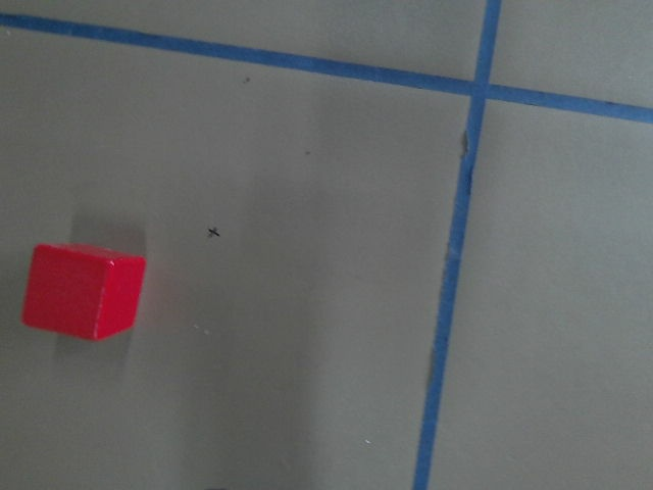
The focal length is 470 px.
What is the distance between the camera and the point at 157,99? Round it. 13in
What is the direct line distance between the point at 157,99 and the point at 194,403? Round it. 8in
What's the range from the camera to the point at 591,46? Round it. 13in
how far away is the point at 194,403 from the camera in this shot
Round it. 13in
